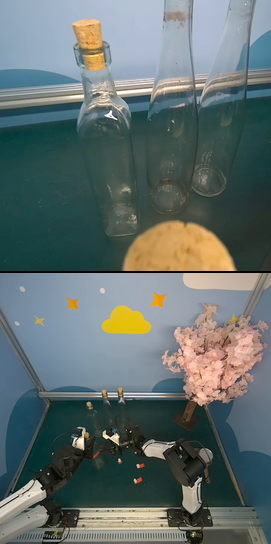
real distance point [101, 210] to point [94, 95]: 15.2 cm.
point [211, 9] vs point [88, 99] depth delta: 25.8 cm.
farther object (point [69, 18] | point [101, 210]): Point [69, 18].
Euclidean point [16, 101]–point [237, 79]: 44.1 cm.
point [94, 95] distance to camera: 21.0 cm.
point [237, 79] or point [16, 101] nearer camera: Point [237, 79].
